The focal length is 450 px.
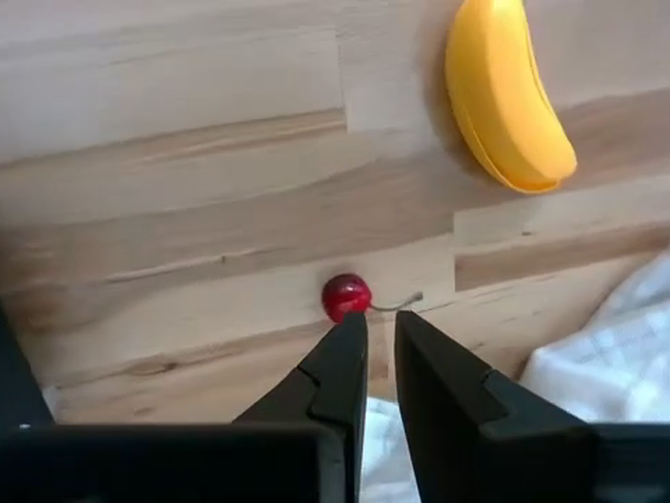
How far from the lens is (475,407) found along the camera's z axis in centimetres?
6.2

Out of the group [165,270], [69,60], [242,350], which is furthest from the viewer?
[242,350]

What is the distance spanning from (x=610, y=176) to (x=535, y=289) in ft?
0.232

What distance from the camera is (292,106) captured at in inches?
7.60

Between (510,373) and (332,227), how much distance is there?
0.145 meters

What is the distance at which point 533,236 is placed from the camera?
9.29 inches

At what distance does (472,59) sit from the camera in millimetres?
173

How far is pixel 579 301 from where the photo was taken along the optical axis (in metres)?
0.257

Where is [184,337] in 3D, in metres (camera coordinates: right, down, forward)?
(-0.073, 0.042, 0.222)

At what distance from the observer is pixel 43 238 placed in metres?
0.194

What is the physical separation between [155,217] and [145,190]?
0.012 meters

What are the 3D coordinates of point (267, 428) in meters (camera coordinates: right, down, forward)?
(-0.005, 0.014, 0.035)

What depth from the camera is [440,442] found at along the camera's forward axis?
71 mm

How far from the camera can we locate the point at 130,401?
0.228m

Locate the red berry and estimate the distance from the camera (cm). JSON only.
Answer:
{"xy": [344, 296], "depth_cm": 21.5}

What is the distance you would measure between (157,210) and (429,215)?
0.413ft

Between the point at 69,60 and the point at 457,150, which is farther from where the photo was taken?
the point at 457,150

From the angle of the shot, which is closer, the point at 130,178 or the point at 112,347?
the point at 130,178
